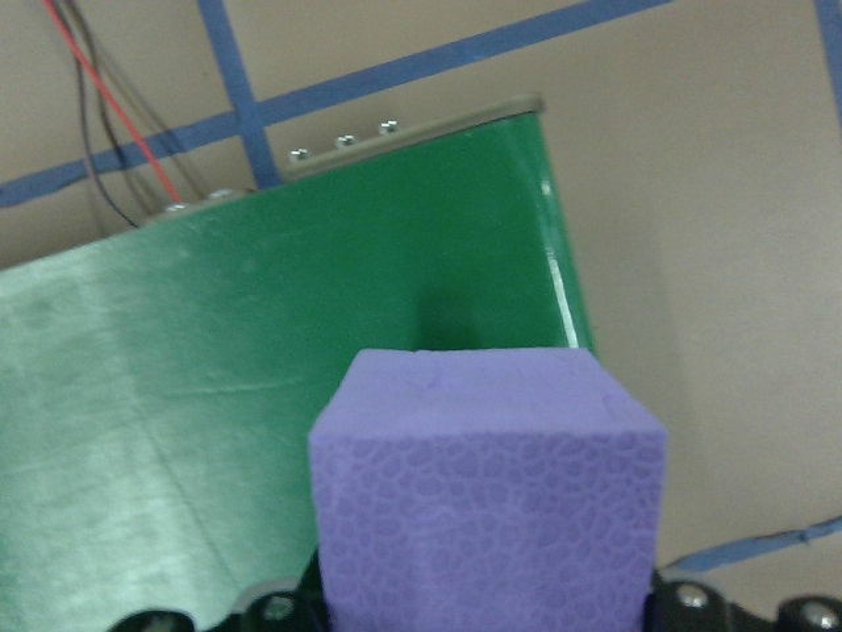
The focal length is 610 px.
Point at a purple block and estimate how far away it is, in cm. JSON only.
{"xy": [487, 481], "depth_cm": 10.8}
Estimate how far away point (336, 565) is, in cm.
11.1
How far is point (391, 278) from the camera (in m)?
0.183
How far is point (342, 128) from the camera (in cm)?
24.5
